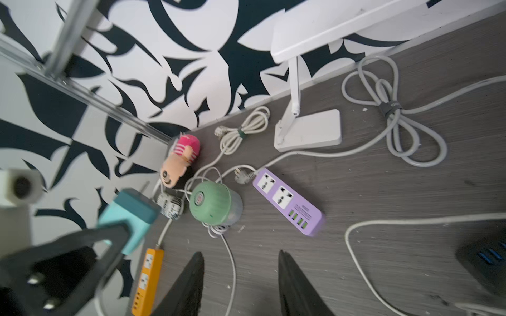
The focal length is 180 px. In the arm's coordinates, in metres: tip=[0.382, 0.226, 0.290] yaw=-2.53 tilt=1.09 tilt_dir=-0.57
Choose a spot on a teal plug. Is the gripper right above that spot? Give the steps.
Teal plug: at (132, 208)
Going straight down, the gripper lands at: (344, 263)
Offset right in the image: about -0.111 m
Offset up in the image: about 0.038 m
Image right, in the arm's axes = (cos(yaw), sin(yaw)) = (cos(-2.53), sin(-2.53)) = (-0.819, -0.574)
Image up, in the arm's axes = (-sin(yaw), cos(yaw)) = (0.574, -0.819)
Move = offset right * image right + offset up * image up = -0.111 * (-0.819, -0.574) + 0.038 * (0.574, -0.819) = (0.113, 0.033) m
Target = tip + move = (0.382, 0.226) + (0.113, 0.033) = (0.495, 0.259) m
Length of the move = sqrt(0.113^2 + 0.033^2) = 0.118 m
Lined up (within 0.02 m)? 0.118 >= 0.02, so no
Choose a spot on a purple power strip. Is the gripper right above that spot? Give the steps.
Purple power strip: at (306, 217)
Going straight down, the gripper lands at: (344, 263)
Offset right in the image: about -0.039 m
Offset up in the image: about 0.066 m
Image right, in the arm's axes = (cos(yaw), sin(yaw)) = (cos(-2.53), sin(-2.53)) = (-0.819, -0.574)
Image up, in the arm's axes = (-sin(yaw), cos(yaw)) = (0.574, -0.819)
Move = offset right * image right + offset up * image up = -0.039 * (-0.819, -0.574) + 0.066 * (0.574, -0.819) = (0.070, -0.032) m
Target = tip + move = (0.382, 0.226) + (0.070, -0.032) = (0.452, 0.194) m
Length of the move = sqrt(0.070^2 + (-0.032)^2) = 0.077 m
Lined up (within 0.02 m)? 0.077 >= 0.02, so no
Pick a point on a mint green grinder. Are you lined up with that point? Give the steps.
Mint green grinder: at (215, 202)
Going straight down, the gripper lands at: (344, 263)
Offset right in the image: about -0.196 m
Offset up in the image: about 0.100 m
Image right, in the arm's axes = (cos(yaw), sin(yaw)) = (cos(-2.53), sin(-2.53)) = (-0.819, -0.574)
Image up, in the arm's axes = (-sin(yaw), cos(yaw)) = (0.574, -0.819)
Move = offset right * image right + offset up * image up = -0.196 * (-0.819, -0.574) + 0.100 * (0.574, -0.819) = (0.218, 0.031) m
Target = tip + move = (0.382, 0.226) + (0.218, 0.031) = (0.600, 0.257) m
Length of the move = sqrt(0.218^2 + 0.031^2) = 0.220 m
Lined up (within 0.02 m)? 0.220 >= 0.02, so no
